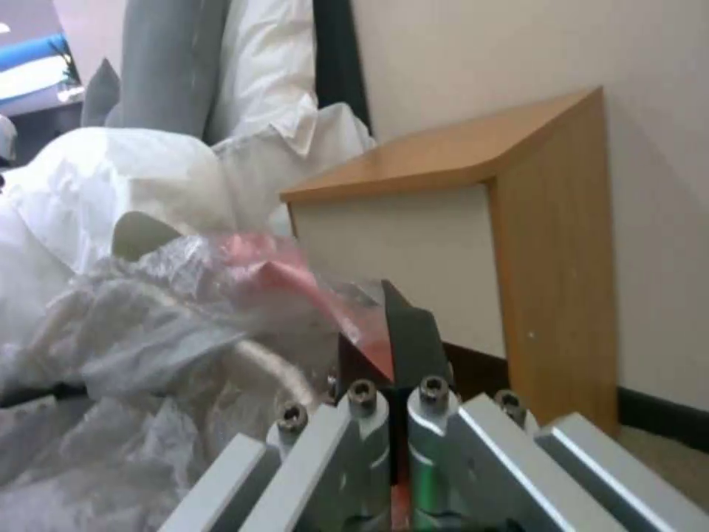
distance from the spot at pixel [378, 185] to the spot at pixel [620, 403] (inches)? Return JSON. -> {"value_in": 22.1}
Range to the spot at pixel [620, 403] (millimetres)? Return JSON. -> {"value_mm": 642}
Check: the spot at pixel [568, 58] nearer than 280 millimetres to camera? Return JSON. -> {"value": false}
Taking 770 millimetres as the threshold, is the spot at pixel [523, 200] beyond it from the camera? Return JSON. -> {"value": false}
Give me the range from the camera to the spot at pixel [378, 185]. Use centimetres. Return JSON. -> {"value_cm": 42.1}
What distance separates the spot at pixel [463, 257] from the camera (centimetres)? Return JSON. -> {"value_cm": 39.0}
